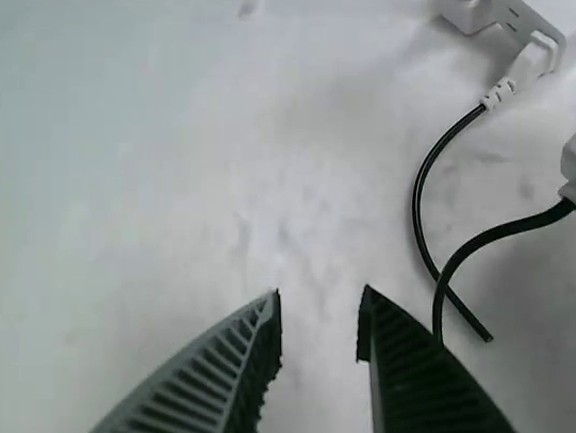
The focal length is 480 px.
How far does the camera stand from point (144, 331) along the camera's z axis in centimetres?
22.7

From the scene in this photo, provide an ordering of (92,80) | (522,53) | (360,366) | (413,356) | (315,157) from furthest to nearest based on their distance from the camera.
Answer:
(92,80) > (315,157) > (522,53) > (360,366) > (413,356)

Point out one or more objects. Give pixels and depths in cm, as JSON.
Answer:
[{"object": "bare white table", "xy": [127, 169], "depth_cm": 28.9}]

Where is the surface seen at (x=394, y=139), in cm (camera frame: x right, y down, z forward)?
(5.3, -3.9, 23.8)

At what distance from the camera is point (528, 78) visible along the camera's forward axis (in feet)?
0.719

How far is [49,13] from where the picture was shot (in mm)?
427

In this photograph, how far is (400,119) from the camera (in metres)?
0.243

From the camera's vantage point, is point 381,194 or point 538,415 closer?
point 538,415

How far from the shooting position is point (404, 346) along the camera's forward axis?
4.20 inches

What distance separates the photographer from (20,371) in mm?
238

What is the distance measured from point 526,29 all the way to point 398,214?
0.105 metres

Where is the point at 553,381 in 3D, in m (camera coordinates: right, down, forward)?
(0.091, 0.057, 0.163)

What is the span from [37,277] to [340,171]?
172 millimetres

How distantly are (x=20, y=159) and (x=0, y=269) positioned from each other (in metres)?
0.084

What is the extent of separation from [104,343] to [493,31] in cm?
25.3

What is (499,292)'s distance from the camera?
184mm

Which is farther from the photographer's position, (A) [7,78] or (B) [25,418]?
(A) [7,78]

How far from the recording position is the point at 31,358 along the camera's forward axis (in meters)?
0.240
